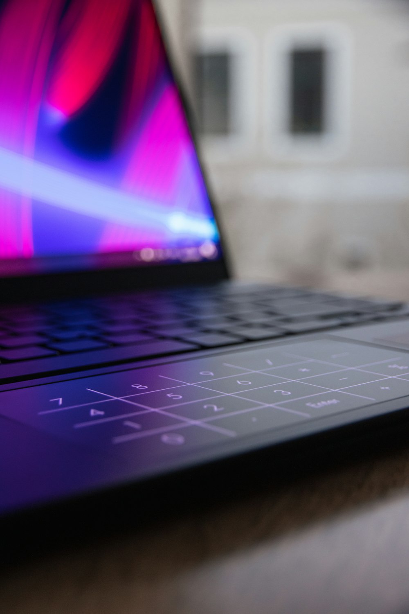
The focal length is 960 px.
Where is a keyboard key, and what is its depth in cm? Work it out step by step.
Pixel: (212, 339)
Edges: (181, 337), (244, 339)
Size in the image = √((244 − 181)² + (339 − 337)²) = 63 px
Physical size ≈ 2.1 cm
Depth = focal length × physical size / size in the image = 960 × 2.1 / 63 = 32.0 cm
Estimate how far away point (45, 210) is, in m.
0.361
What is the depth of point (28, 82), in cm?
36.0
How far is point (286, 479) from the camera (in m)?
0.293
